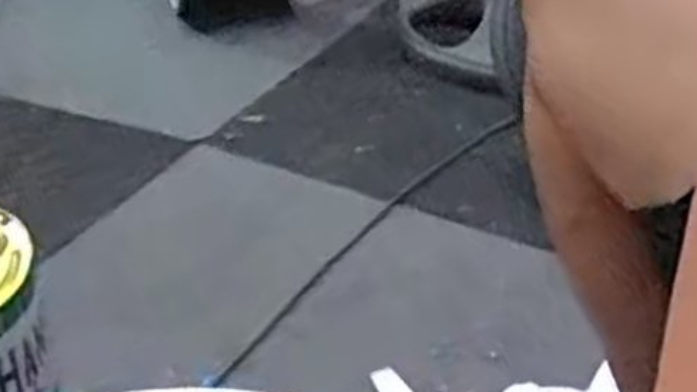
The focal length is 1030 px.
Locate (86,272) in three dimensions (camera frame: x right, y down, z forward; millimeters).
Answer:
(-250, 73, 989)

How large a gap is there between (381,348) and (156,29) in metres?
0.713

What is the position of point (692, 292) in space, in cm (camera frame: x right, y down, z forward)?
(13.1, 3.7, 39.7)

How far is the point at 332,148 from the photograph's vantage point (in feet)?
3.968

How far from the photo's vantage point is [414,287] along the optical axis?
100.8 cm

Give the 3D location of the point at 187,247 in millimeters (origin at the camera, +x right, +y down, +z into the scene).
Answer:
(-158, 50, 1016)

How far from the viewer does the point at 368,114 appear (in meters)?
1.267

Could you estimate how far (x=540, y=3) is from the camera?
1.837 ft

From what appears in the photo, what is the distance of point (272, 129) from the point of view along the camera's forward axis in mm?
1240

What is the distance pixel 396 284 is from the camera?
40.01 inches

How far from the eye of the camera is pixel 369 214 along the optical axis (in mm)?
1110

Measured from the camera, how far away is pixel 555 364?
92.6 cm

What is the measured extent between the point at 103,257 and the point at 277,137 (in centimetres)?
29.2

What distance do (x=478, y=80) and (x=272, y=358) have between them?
21.30 inches

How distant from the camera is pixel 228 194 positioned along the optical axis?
43.88 inches
